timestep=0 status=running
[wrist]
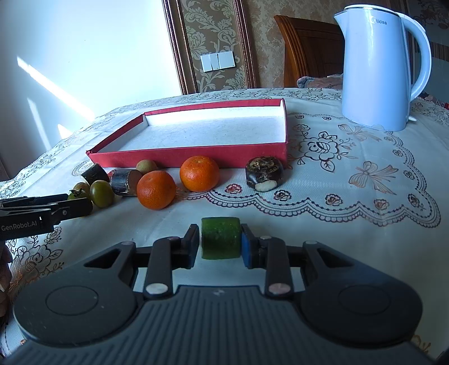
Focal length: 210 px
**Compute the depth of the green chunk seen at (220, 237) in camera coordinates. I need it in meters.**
0.127 m

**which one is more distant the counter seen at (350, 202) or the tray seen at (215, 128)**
the tray

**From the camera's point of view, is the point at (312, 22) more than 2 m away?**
no

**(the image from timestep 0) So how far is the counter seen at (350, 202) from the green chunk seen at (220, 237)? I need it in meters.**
0.135 m

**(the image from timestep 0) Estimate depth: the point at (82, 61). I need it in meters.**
0.764 m

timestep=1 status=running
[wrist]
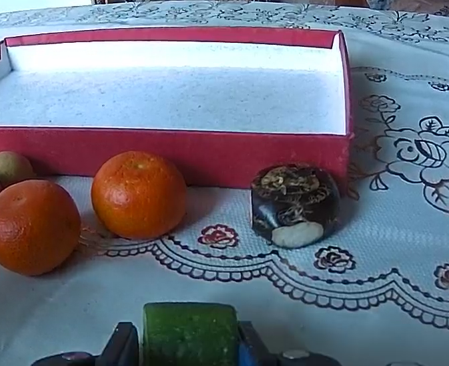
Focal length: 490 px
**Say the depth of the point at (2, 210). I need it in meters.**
0.196 m

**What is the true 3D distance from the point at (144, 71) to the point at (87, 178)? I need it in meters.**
0.173 m

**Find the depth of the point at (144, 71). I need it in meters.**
0.414 m

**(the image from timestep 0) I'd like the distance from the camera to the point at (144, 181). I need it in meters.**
0.210 m

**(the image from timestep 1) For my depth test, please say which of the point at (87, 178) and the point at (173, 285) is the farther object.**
the point at (87, 178)

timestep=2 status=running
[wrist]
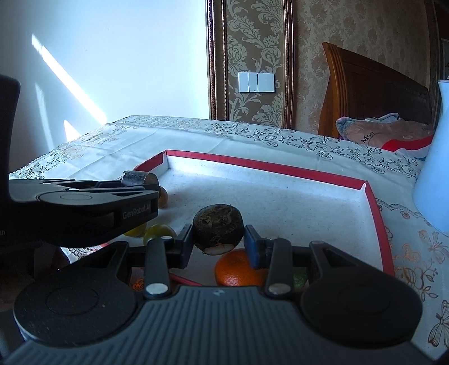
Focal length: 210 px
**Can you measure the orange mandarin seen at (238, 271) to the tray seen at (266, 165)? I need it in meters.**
0.176 m

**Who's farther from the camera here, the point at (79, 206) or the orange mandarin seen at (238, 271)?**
the orange mandarin seen at (238, 271)

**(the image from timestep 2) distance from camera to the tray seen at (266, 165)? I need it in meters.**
0.287 m

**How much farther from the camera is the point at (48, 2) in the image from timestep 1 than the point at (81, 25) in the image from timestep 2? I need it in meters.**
0.394 m

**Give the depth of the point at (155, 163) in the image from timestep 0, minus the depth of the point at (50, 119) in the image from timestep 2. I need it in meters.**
-0.465 m

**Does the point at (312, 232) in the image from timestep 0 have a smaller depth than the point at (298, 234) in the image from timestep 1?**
yes

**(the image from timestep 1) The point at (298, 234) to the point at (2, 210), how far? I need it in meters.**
0.127 m

